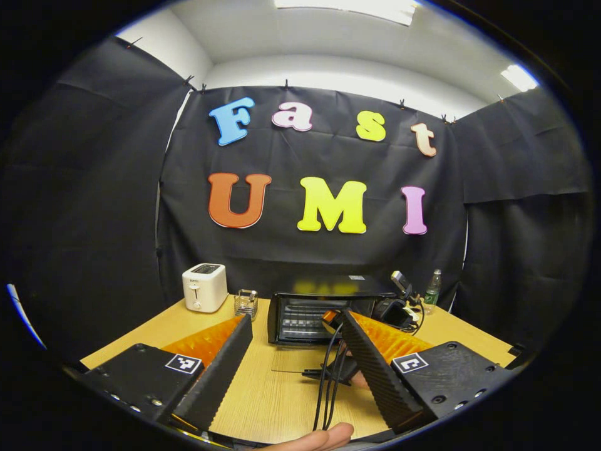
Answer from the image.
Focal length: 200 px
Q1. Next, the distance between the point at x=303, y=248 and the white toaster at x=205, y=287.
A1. 457 millimeters.

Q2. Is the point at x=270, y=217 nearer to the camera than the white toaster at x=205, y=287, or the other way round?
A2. The white toaster at x=205, y=287.

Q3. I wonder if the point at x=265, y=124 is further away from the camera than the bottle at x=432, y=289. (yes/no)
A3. Yes.

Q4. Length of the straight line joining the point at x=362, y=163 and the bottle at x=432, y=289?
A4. 734 millimeters.

